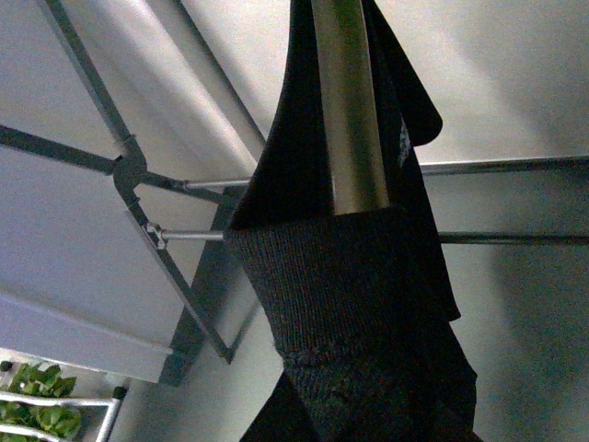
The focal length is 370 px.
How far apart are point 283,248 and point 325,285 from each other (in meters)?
0.011

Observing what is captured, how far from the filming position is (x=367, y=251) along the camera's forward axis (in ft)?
0.233

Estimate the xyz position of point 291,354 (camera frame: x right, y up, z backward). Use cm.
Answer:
(-0.1, -2.4, -6.9)

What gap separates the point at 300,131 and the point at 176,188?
3.628 feet

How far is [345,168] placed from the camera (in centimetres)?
9.3

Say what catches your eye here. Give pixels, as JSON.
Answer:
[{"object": "shiny metal bar", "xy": [354, 110]}]

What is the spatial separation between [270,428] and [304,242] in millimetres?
32

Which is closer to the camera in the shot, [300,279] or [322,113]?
[300,279]

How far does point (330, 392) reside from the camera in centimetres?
6.5

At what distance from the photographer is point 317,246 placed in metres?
0.069

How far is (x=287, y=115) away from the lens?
9.8cm

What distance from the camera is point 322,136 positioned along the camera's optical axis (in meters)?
0.099

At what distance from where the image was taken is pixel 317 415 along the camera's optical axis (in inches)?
2.38

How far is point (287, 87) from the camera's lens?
0.101 meters

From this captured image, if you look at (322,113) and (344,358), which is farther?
(322,113)

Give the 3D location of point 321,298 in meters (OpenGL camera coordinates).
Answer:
(0.005, -0.014, -0.069)
